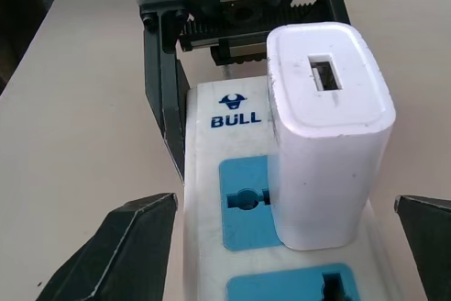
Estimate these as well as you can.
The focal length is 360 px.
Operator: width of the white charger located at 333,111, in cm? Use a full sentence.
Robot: The white charger located at 333,111 is approximately 2.5 cm in width.
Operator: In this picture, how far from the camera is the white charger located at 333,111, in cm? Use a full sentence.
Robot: The range from the camera to the white charger located at 333,111 is 7.9 cm.
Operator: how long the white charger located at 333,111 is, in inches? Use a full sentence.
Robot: The span of the white charger located at 333,111 along its longest direction is 2.4 in.
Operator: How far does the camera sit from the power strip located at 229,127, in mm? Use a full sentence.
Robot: Along the camera's viewing axis, the power strip located at 229,127 is 127 mm out.
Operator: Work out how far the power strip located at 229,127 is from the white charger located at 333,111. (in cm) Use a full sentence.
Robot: The power strip located at 229,127 and the white charger located at 333,111 sit about 5.5 cm from each other.
